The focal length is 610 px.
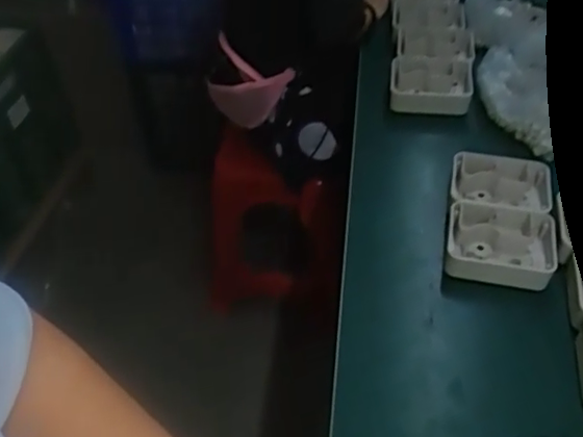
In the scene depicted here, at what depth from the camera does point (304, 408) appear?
871 millimetres

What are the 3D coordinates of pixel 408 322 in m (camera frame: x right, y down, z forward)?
(0.139, 0.123, 0.724)

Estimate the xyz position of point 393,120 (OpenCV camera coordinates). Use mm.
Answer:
(158, -153, 950)

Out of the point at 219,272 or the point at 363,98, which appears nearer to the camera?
the point at 363,98

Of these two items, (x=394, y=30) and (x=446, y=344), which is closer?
(x=446, y=344)

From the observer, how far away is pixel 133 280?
1.427 m

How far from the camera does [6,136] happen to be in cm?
151.6

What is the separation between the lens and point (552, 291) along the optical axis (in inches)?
28.03

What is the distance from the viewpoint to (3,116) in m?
1.477

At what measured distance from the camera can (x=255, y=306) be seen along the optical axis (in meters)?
1.440

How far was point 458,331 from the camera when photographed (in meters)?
0.714

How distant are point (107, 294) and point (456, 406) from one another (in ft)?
3.235

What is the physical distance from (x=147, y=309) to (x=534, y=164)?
0.965 meters

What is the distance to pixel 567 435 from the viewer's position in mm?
609

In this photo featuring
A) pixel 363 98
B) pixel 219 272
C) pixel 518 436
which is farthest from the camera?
pixel 219 272

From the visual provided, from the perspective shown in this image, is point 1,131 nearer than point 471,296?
No

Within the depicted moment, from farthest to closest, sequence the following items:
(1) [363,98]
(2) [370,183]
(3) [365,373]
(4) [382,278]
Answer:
(1) [363,98] > (2) [370,183] > (4) [382,278] > (3) [365,373]

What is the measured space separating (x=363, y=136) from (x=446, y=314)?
328 mm

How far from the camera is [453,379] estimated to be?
0.674 m

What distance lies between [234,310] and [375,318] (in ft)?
2.507

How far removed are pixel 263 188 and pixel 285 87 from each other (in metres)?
0.261

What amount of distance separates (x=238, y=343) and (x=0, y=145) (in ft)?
2.497

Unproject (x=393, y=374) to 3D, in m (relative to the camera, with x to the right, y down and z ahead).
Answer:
(0.113, 0.173, 0.678)
